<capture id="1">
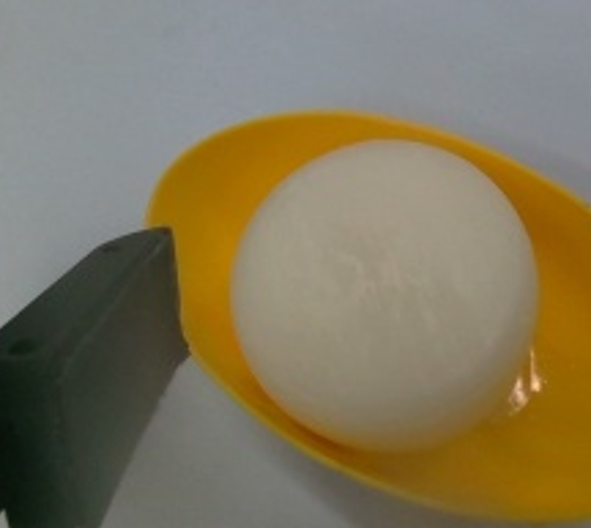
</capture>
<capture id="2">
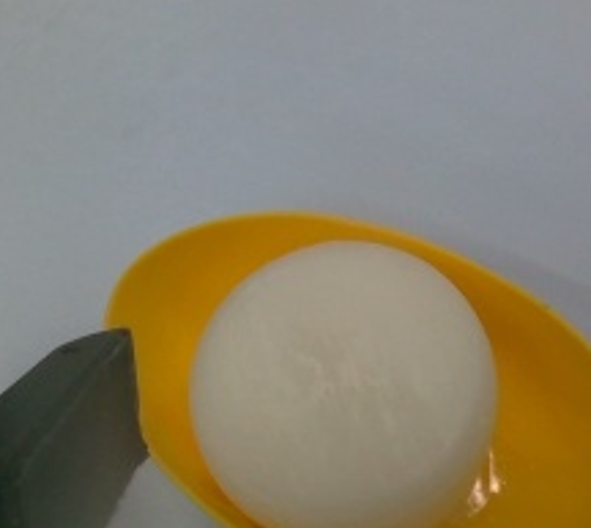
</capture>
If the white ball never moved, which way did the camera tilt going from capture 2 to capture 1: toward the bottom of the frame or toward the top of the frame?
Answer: Toward the bottom of the frame
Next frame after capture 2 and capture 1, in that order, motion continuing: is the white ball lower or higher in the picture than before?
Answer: Higher
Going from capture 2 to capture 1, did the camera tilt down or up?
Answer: Down
